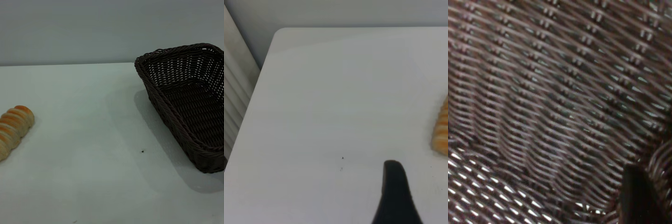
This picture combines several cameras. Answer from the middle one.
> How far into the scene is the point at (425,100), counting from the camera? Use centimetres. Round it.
58 centimetres
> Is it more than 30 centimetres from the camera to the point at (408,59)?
yes
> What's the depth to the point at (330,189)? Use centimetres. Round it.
49 centimetres
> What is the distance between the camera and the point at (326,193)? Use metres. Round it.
0.49 metres
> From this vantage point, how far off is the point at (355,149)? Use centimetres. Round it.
53 centimetres
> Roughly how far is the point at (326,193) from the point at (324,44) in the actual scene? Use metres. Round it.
0.38 metres
